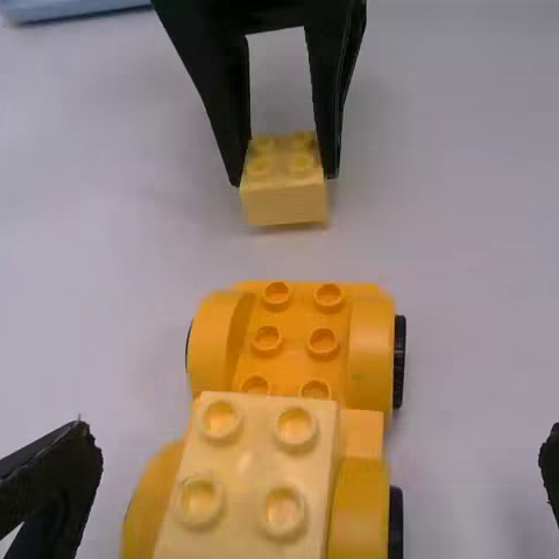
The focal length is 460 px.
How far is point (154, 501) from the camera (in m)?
0.095
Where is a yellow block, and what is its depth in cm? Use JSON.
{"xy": [282, 186], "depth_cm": 17.0}
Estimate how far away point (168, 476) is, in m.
0.098
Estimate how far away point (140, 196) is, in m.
0.218
